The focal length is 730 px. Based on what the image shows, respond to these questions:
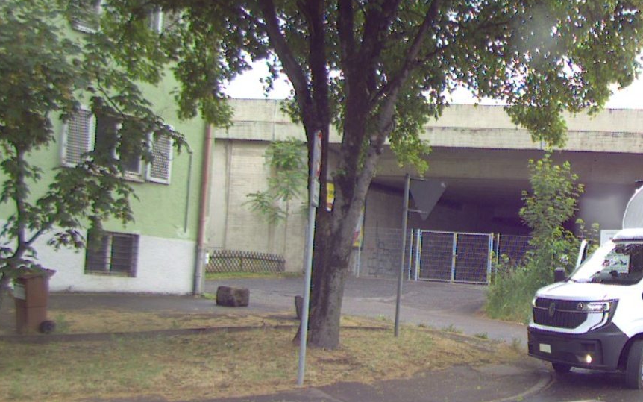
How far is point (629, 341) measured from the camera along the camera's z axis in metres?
9.76

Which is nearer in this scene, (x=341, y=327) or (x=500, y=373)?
(x=500, y=373)

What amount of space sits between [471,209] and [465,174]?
11.9m

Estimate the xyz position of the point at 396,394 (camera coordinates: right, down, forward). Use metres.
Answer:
(0.88, 2.21, 8.62)

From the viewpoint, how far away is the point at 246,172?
3408 centimetres

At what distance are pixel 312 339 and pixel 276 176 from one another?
2085cm

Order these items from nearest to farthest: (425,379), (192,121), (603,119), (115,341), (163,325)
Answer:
(425,379)
(115,341)
(163,325)
(192,121)
(603,119)

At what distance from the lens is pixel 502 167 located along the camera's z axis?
32.5 metres

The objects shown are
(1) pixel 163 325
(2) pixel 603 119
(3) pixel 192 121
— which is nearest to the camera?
(1) pixel 163 325

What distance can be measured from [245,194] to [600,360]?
1000 inches

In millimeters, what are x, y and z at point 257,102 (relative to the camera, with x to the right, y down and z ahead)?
(-2617, -4069, 33842)

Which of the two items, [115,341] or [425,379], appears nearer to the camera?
[425,379]

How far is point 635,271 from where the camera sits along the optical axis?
987 cm

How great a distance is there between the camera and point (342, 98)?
37.0 feet

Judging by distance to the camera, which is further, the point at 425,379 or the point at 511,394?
the point at 425,379

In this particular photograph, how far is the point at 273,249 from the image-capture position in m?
33.0

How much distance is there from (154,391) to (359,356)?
3.07m

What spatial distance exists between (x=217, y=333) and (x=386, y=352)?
2.74 metres

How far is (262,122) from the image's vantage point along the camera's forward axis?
110ft

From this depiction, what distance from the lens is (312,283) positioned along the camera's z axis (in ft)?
37.7

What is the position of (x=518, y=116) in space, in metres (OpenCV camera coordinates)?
(4.06, -1.71, 15.01)

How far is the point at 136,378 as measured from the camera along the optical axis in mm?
9342

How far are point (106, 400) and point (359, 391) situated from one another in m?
2.71
